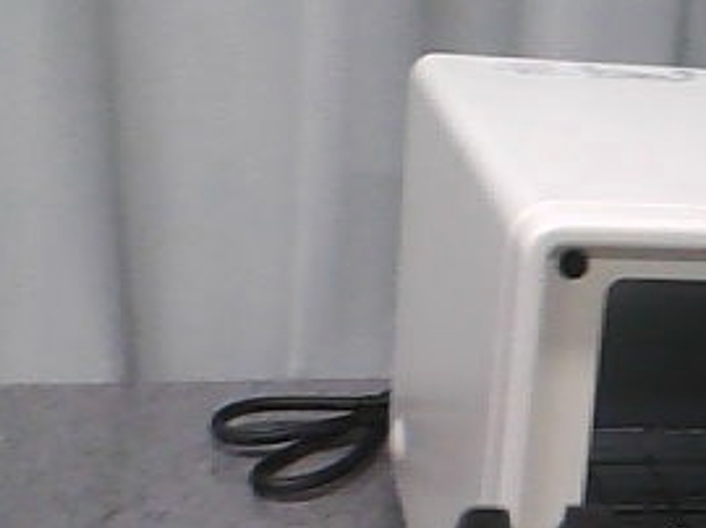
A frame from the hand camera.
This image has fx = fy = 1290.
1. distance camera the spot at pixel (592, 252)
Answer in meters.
0.320 m
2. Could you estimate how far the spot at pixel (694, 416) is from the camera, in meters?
0.534 m
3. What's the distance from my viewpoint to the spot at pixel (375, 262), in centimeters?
67.1 cm
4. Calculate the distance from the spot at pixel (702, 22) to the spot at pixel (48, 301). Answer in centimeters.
37.2 cm
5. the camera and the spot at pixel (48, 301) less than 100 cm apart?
Yes
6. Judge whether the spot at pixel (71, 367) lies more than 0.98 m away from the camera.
No
